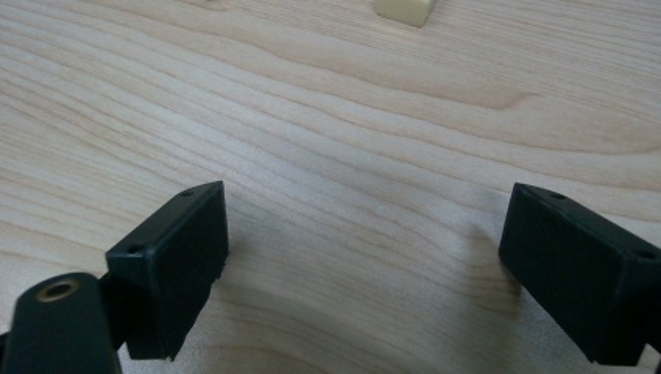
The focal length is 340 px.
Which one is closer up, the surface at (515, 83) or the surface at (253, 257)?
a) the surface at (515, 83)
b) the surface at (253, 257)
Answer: b
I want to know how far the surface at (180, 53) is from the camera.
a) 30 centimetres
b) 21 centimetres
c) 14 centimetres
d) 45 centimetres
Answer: c
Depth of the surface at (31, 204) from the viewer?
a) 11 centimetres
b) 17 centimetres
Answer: a
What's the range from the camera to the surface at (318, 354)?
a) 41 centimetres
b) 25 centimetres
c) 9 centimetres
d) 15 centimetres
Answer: c
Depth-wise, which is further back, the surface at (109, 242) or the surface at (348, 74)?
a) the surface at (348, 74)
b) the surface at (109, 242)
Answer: a
